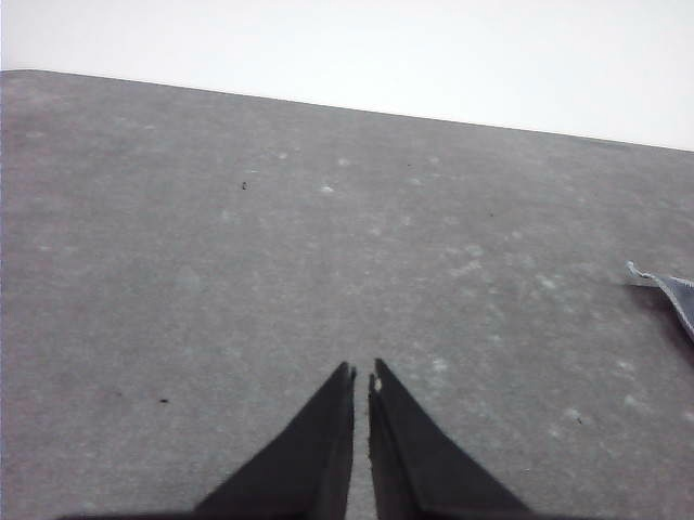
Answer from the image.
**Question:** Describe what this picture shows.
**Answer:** A mostly bare, mottled grey surface is seen from above a dark two-fingered gripper, with the edge of a piece of greyish material at the right and a plain white background beyond.

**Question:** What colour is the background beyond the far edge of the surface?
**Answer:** White

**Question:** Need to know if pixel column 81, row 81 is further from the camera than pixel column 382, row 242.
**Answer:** Yep

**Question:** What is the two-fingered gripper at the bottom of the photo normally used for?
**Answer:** It is used for grasping and moving objects.

